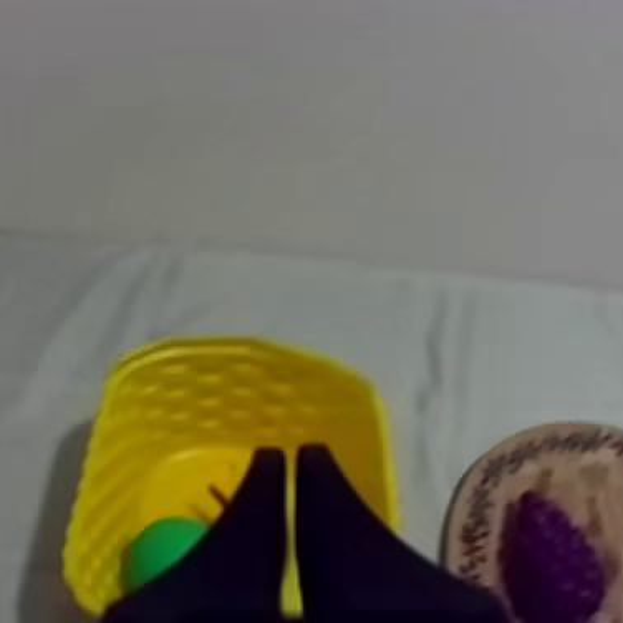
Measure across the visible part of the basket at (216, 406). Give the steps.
Physical size ≈ 21.2 cm
Edge pixels: (76, 492), (384, 404)
Size in pixels = √((384 - 76)² + (492 - 404)²) = 320 px
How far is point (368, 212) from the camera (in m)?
0.714
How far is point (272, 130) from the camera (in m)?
0.660
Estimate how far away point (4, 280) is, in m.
0.674
